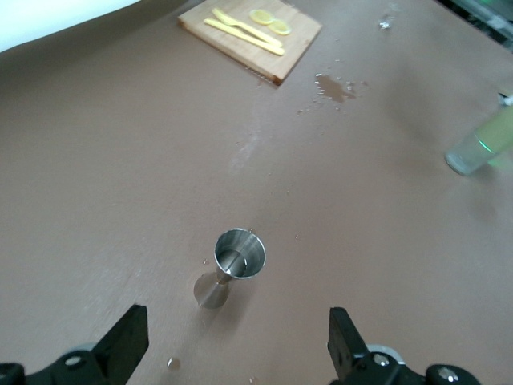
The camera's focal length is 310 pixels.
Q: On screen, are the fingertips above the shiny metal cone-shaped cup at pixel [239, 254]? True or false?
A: False.
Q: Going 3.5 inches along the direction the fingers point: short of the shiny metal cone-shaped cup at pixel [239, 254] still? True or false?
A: True.
